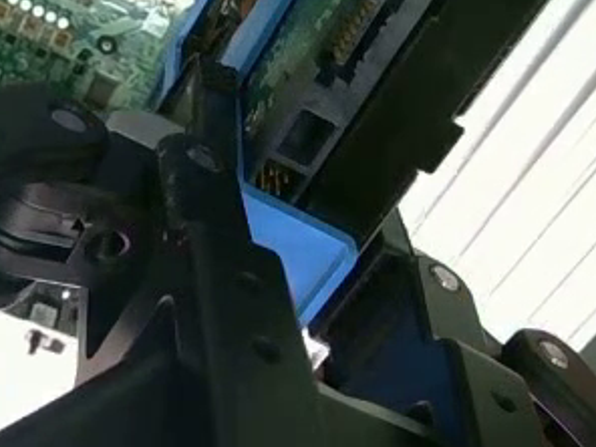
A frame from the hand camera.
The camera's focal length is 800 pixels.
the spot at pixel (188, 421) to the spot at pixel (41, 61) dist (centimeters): 41.3
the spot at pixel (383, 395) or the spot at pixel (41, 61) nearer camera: spot at pixel (383, 395)
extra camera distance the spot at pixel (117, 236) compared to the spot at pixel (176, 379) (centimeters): 2.8
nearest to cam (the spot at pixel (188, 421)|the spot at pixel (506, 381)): spot at pixel (188, 421)
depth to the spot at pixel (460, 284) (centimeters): 13.5
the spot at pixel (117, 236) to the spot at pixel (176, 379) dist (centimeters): 3.4
